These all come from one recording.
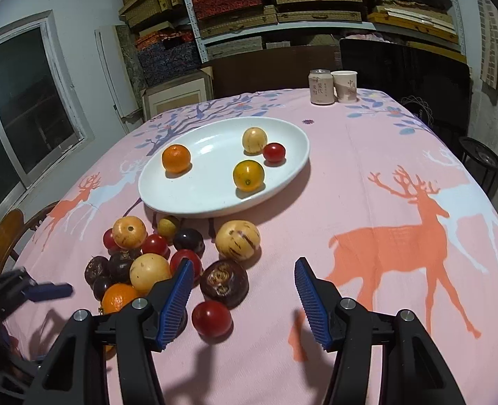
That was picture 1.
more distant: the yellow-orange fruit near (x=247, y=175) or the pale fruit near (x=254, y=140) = pale fruit
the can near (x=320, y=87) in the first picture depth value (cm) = 46
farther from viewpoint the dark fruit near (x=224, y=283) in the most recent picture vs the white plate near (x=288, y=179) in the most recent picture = white plate
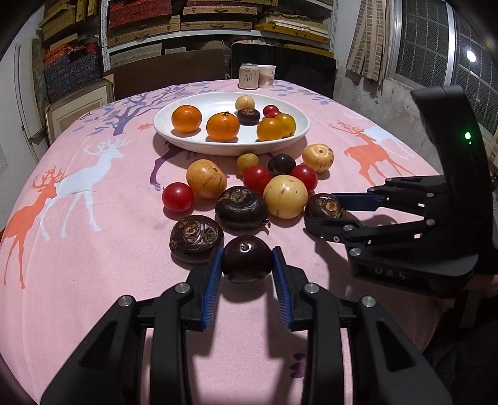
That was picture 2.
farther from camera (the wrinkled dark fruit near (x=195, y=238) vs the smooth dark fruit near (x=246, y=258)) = wrinkled dark fruit
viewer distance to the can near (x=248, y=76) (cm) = 52
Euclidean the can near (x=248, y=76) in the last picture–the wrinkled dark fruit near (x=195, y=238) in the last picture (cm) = 59
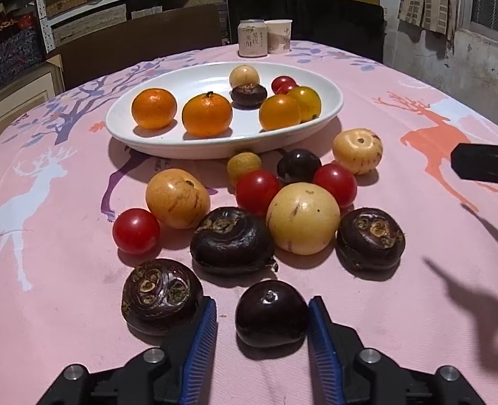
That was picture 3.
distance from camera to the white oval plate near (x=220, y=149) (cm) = 20
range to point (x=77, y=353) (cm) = 11
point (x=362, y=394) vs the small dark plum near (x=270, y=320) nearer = point (x=362, y=394)
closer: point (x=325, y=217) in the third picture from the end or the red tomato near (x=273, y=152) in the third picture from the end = point (x=325, y=217) in the third picture from the end
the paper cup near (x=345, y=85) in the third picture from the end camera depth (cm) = 45
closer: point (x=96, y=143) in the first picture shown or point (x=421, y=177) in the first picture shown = point (x=421, y=177) in the first picture shown
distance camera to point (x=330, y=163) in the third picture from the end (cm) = 29
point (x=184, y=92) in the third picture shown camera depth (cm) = 35
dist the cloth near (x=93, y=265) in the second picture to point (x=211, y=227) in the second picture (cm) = 12
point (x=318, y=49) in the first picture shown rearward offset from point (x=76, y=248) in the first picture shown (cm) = 78
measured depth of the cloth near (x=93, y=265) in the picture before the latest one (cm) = 12
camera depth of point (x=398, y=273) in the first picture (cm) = 15
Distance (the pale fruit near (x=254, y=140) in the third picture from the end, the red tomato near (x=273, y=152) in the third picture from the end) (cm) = 5
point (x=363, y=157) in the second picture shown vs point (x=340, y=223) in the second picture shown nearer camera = point (x=340, y=223) in the second picture shown
